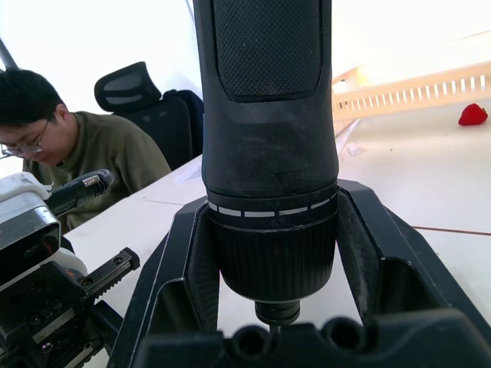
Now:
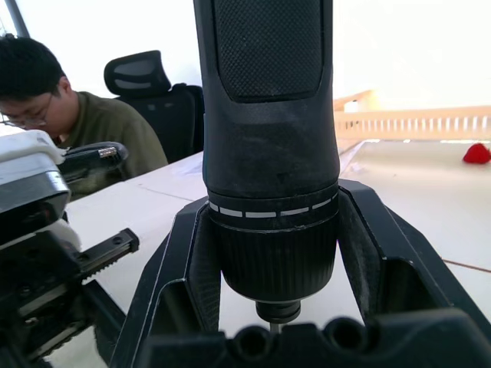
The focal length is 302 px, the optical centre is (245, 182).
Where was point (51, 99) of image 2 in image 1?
[46, 126]
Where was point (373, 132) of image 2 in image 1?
[368, 109]
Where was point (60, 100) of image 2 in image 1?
[56, 126]
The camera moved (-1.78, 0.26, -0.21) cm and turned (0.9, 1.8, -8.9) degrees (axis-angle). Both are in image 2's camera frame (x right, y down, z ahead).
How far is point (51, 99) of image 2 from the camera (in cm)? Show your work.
Match in image 1: (46, 126)
Lens distortion: small
With the camera's turn undone = (46, 126) rotated by (-0.9, -1.8, 8.9) degrees = (44, 98)
Shift in x = 44 - 51 = -7 px, too small to triangulate
Estimated depth ≈ 84.1 cm
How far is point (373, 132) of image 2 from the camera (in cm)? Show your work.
Match in image 1: (368, 109)
Lens distortion: small
With the camera's turn undone = (368, 109) rotated by (-0.9, -1.8, 8.9) degrees = (366, 134)
Shift in x = 366 - 373 = -7 px, too small to triangulate
Estimated depth ≈ 53.6 cm
